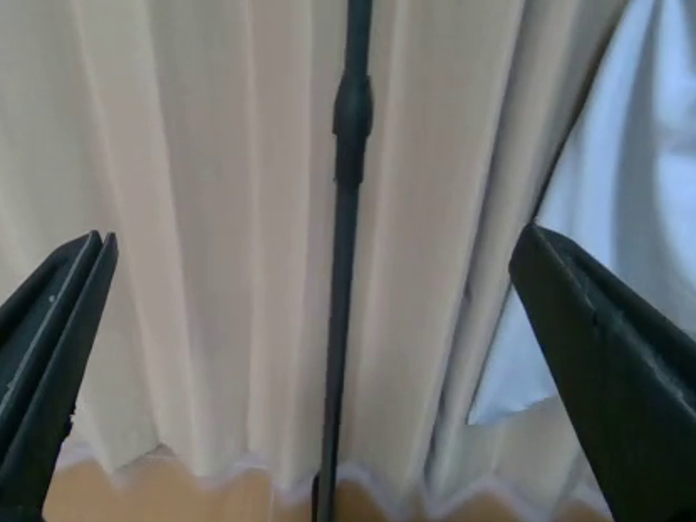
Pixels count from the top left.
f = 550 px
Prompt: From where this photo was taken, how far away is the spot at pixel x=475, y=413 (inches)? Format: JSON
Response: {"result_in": 35.7}

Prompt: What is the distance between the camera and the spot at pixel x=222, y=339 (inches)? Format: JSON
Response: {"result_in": 34.6}

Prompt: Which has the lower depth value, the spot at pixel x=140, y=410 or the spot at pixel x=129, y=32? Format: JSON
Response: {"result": "spot at pixel x=129, y=32"}

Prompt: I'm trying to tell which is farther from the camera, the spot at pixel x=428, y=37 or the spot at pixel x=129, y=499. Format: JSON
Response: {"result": "spot at pixel x=129, y=499"}

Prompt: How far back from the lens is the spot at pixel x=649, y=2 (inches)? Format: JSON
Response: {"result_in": 22.9}

